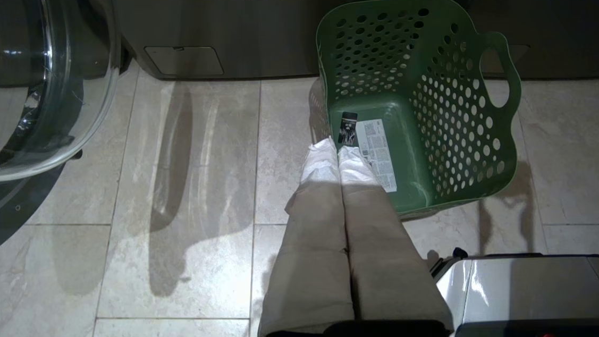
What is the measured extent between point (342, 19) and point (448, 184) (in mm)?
394

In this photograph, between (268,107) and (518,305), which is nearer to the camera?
(518,305)

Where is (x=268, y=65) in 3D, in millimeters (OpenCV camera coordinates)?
(-77, -253, 850)

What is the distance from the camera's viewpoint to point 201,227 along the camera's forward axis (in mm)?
790

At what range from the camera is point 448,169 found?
28.08 inches

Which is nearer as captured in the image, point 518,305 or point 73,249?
point 518,305

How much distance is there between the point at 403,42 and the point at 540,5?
259 millimetres

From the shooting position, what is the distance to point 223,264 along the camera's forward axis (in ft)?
2.505

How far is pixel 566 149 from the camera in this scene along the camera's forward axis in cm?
83.3

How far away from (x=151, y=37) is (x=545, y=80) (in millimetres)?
975

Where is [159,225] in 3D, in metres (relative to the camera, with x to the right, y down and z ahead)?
(-0.319, 0.130, 0.791)

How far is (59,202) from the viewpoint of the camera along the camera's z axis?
2.658ft

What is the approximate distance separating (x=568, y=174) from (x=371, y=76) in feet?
1.739

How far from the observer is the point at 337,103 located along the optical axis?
0.865 metres

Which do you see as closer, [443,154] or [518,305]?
[518,305]

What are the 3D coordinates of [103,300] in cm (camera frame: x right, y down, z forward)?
(-42.0, 28.3, 74.1)

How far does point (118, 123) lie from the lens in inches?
34.33

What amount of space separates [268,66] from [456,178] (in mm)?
504

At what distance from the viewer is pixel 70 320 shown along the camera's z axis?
0.731 metres

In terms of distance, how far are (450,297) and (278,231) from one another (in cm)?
39.7

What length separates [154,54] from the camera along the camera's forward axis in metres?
0.797
